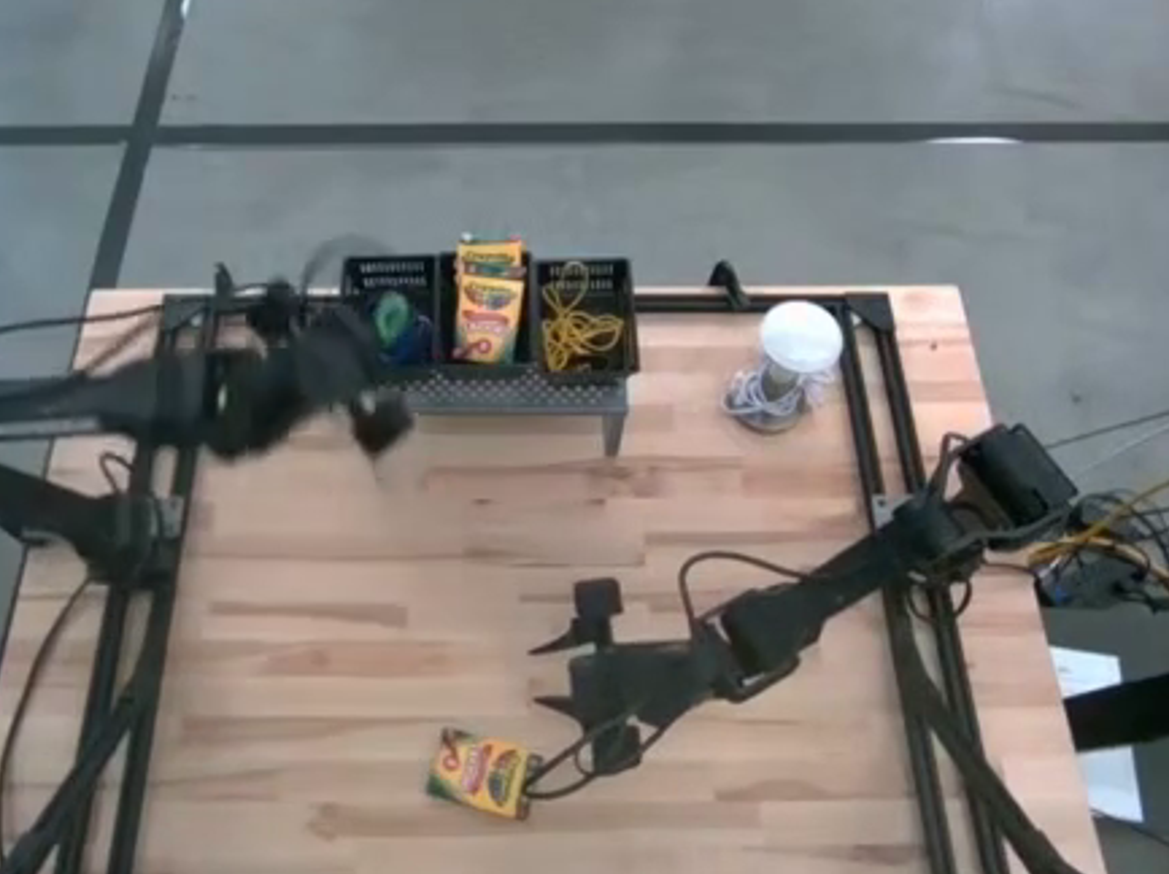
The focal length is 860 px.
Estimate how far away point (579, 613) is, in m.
0.85
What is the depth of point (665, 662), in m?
0.72
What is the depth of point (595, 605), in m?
0.84
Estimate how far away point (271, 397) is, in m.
0.68
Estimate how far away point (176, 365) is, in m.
0.68
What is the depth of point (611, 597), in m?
0.87
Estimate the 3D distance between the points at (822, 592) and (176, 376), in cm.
55.6
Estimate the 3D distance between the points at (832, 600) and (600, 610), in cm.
22.3
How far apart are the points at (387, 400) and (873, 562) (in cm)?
44.1
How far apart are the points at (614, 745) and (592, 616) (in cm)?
12.3
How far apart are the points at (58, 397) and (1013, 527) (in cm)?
75.5
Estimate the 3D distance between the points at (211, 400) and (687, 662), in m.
0.44
